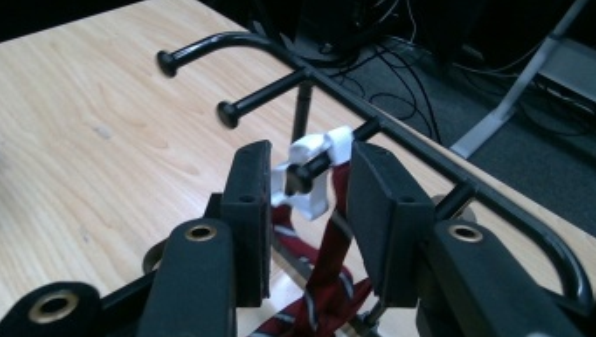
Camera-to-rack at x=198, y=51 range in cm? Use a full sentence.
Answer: The range from the camera to the rack at x=198, y=51 is 18.5 centimetres.
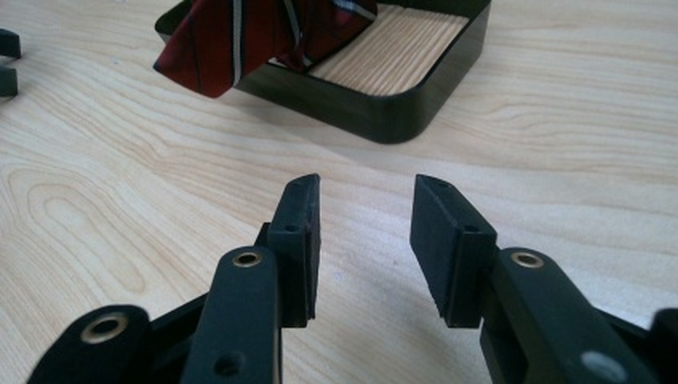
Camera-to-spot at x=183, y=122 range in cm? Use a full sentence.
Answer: The range from the camera to the spot at x=183, y=122 is 21.4 centimetres.
